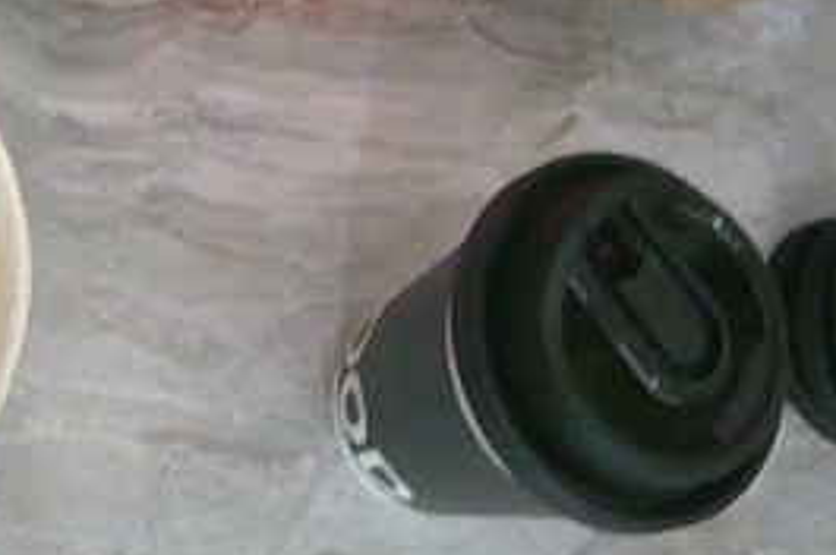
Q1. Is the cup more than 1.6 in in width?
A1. yes

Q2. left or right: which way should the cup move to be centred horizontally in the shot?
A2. left

